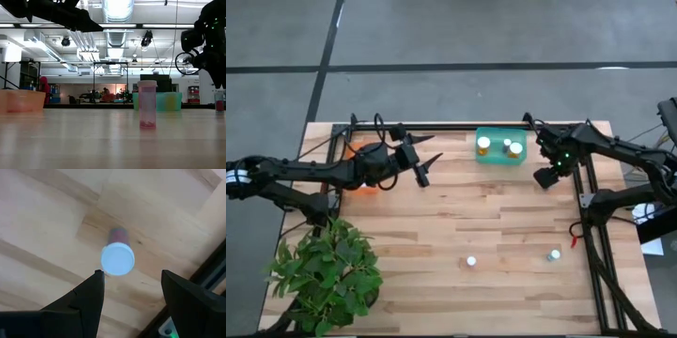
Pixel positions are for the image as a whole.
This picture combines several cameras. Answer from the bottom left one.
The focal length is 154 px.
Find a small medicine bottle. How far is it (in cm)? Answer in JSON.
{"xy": [118, 253], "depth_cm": 12.2}
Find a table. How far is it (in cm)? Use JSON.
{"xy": [28, 225], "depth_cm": 17.3}
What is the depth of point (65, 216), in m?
0.17
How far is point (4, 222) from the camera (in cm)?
17.2
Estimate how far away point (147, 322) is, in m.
0.23
